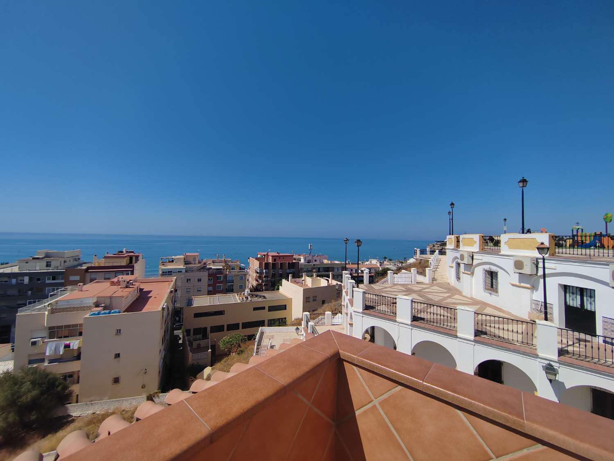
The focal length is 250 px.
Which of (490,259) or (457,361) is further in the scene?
(490,259)

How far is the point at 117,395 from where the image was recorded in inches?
631

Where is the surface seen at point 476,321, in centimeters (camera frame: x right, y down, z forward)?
(504, 271, 729)

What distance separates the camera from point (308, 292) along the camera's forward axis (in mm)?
28359

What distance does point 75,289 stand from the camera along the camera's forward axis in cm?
2050

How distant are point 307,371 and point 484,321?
28.4ft

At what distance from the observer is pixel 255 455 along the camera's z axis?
113cm

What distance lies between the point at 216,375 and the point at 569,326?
380 inches

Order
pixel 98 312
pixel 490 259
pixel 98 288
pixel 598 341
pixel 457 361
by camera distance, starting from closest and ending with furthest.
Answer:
pixel 598 341
pixel 457 361
pixel 490 259
pixel 98 312
pixel 98 288

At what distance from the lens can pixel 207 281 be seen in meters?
40.5

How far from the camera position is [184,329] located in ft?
83.4

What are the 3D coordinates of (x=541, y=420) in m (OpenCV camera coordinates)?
(1.00, 0.81, 1.04)

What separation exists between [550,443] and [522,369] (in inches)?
271

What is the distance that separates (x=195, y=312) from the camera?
2583 centimetres

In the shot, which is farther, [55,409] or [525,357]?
[55,409]

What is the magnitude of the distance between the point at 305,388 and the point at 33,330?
22.9 m

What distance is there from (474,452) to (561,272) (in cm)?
871

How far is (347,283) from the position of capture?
11.6 meters

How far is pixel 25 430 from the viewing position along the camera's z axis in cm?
1130

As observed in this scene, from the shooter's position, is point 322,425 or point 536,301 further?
point 536,301

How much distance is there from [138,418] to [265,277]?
45889mm

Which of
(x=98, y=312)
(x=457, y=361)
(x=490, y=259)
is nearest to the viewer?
(x=457, y=361)

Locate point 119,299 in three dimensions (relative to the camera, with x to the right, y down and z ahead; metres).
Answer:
(-12.99, 4.80, 17.00)
